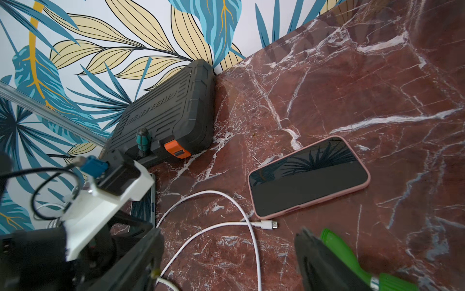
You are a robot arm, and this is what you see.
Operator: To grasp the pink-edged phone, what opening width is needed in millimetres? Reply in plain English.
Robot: Approximately 76 millimeters.
